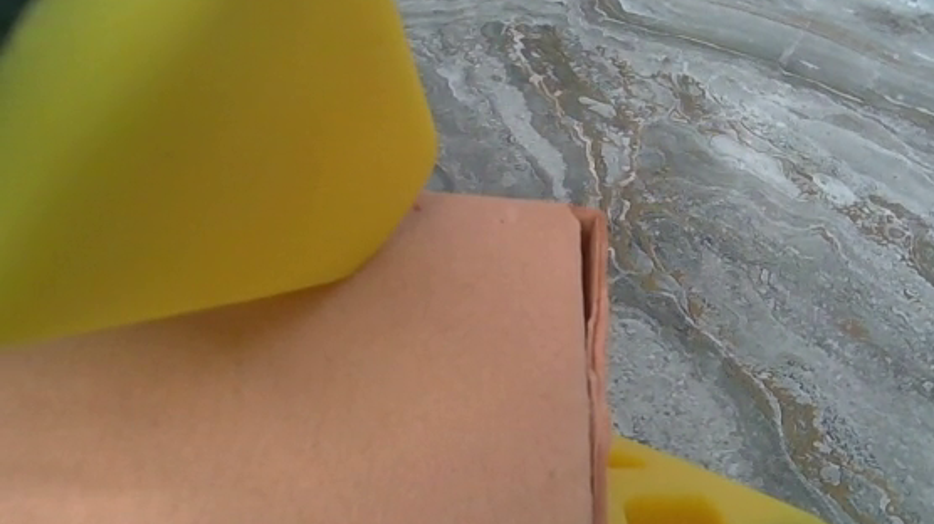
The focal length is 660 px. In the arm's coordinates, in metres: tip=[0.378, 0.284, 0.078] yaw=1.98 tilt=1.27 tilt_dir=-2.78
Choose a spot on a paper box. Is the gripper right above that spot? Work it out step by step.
Paper box: pixel (397, 422)
Where the gripper would land: (547, 465)
Error right in the picture: about -0.018 m
Error up in the picture: about -0.015 m, after correcting for the viewing angle (in raw pixels, the point is above the landing spot)
Picture right, in the arm's axes = (cos(yaw), sin(yaw)) = (cos(1.98), sin(1.98)) = (-0.398, 0.917)
Picture up, in the arm's axes = (-sin(yaw), cos(yaw)) = (-0.917, -0.398)
Move = error right * picture right + error up * picture up = -0.018 * (-0.398, 0.917) + (-0.015) * (-0.917, -0.398) = (0.021, -0.011) m
Goal = tip + move = (0.378, 0.284) + (0.021, -0.011) = (0.399, 0.273) m
Distance to move = sqrt(0.021^2 + (-0.011)^2) = 0.024 m
Lined up (within 0.02 m)? 0.024 >= 0.02, so no
